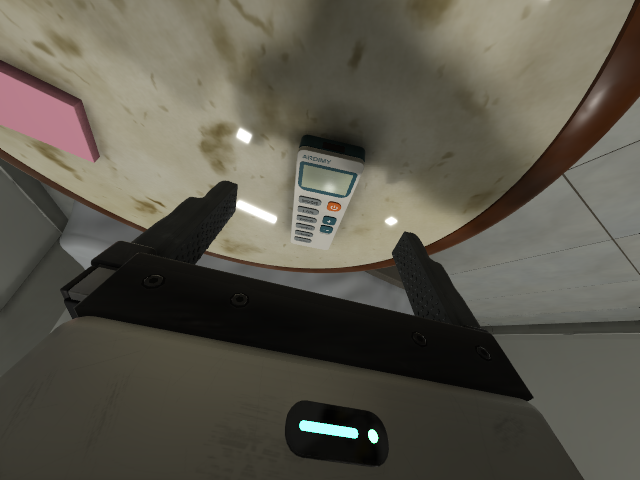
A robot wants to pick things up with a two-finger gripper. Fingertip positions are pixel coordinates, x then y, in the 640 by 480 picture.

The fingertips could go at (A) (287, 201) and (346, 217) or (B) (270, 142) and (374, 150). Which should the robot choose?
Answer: A

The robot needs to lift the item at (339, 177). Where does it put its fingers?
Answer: [[284, 196], [352, 211]]

